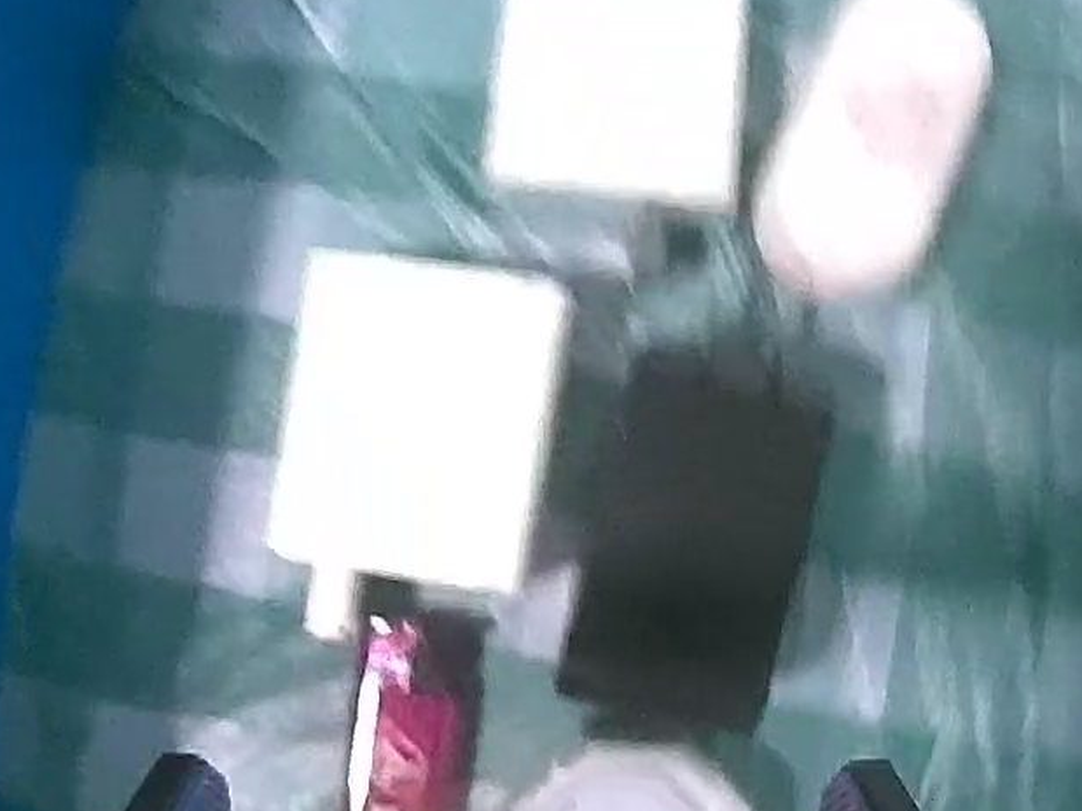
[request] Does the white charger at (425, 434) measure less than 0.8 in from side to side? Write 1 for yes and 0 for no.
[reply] 0
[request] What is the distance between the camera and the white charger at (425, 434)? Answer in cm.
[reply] 20 cm.
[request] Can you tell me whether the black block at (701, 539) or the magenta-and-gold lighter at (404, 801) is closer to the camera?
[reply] The black block.
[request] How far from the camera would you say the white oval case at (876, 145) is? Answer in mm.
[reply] 193 mm.
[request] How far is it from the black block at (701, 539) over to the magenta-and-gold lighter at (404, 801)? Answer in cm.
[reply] 9 cm.
